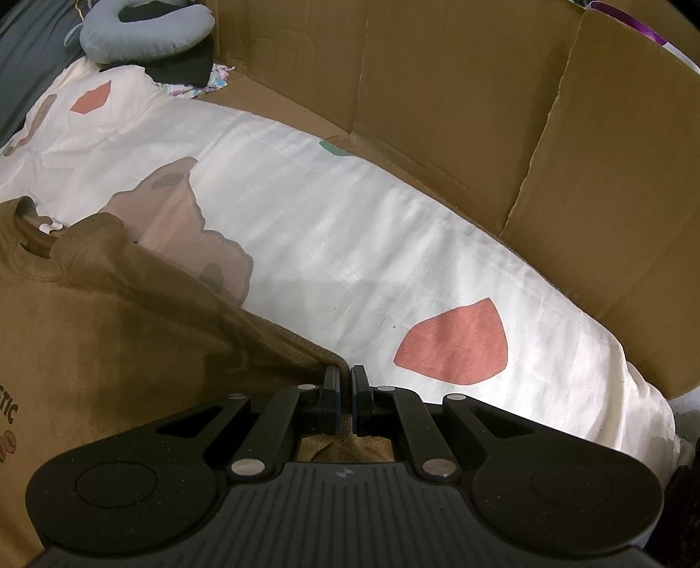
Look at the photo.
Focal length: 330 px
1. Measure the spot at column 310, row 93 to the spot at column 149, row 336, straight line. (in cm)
around 37.6 centimeters
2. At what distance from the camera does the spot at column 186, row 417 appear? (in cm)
around 7.2 centimeters
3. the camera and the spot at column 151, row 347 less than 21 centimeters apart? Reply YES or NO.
YES
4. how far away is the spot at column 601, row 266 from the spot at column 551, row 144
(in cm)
around 9.8 centimeters
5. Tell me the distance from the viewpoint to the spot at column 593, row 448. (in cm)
around 5.2 centimeters
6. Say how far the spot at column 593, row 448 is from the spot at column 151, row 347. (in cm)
around 17.5 centimeters
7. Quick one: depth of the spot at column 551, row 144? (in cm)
around 18.3 centimeters
